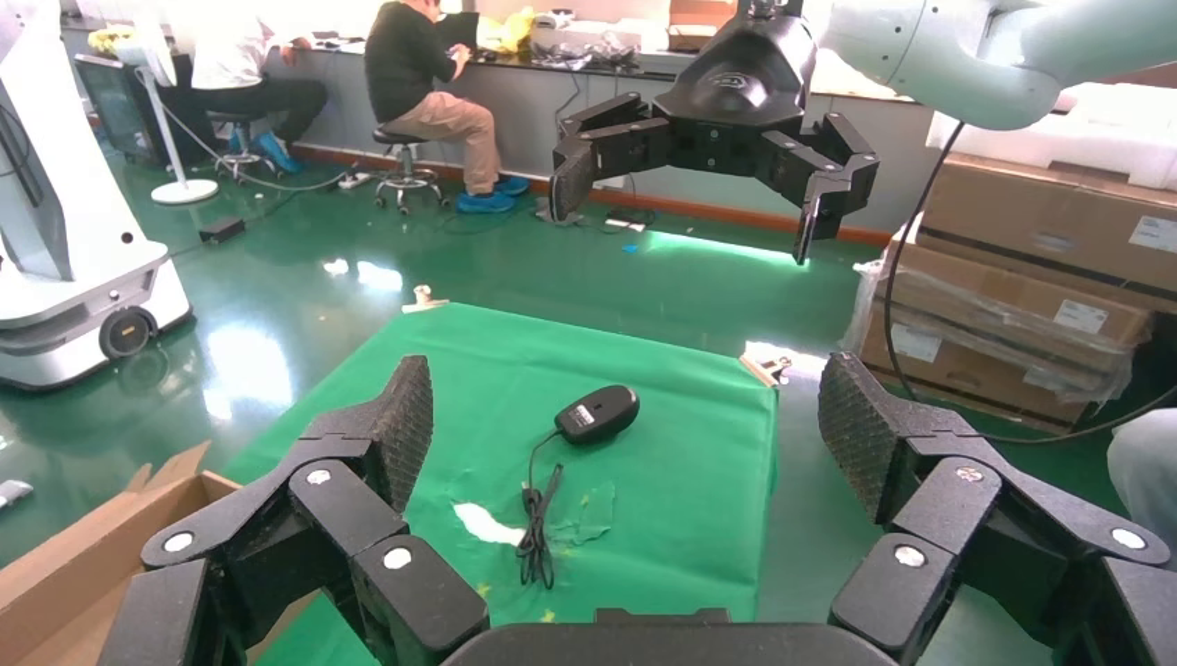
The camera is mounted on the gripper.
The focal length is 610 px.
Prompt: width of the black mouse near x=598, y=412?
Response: ~6.2 cm

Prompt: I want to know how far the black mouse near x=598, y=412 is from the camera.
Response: ~73.7 cm

